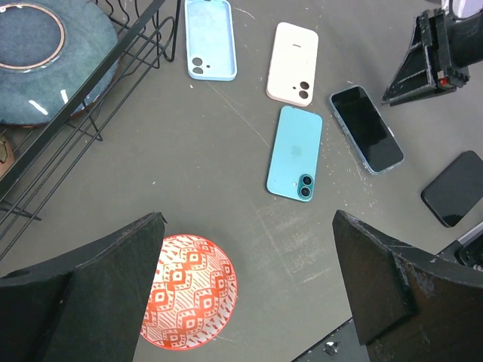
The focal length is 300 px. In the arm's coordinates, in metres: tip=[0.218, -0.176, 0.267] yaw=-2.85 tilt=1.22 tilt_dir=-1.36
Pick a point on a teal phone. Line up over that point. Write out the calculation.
Teal phone: at (292, 170)
Going straight down, the gripper lands at: (211, 256)
Gap right in the image: about 0.116 m
Gap up in the image: about 0.129 m
Image right, in the arm's axes = (cos(yaw), sin(yaw)) = (cos(-2.85), sin(-2.85)) = (-0.958, -0.287)
Image up, in the arm's axes = (-sin(yaw), cos(yaw)) = (0.287, -0.958)
Move = gap right * image right + gap up * image up = 0.116 * (-0.958, -0.287) + 0.129 * (0.287, -0.958) = (-0.074, -0.157) m
New position = tip + move = (0.218, -0.176) + (-0.074, -0.157) = (0.144, -0.333) m
Distance to move = sqrt((-0.074)^2 + (-0.157)^2) = 0.174 m
Lined up before moving (within 0.02 m)? 0.174 >= 0.02, so no
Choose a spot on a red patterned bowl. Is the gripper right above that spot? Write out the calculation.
Red patterned bowl: at (192, 301)
Going straight down, the gripper lands at: (211, 256)
Gap right in the image: about -0.019 m
Gap up in the image: about -0.051 m
Image right, in the arm's axes = (cos(yaw), sin(yaw)) = (cos(-2.85), sin(-2.85)) = (-0.958, -0.287)
Image up, in the arm's axes = (-sin(yaw), cos(yaw)) = (0.287, -0.958)
Move = gap right * image right + gap up * image up = -0.019 * (-0.958, -0.287) + (-0.051) * (0.287, -0.958) = (0.004, 0.054) m
New position = tip + move = (0.218, -0.176) + (0.004, 0.054) = (0.222, -0.122) m
Distance to move = sqrt(0.004^2 + 0.054^2) = 0.054 m
Lined up (within 0.02 m)? 0.054 >= 0.02, so no
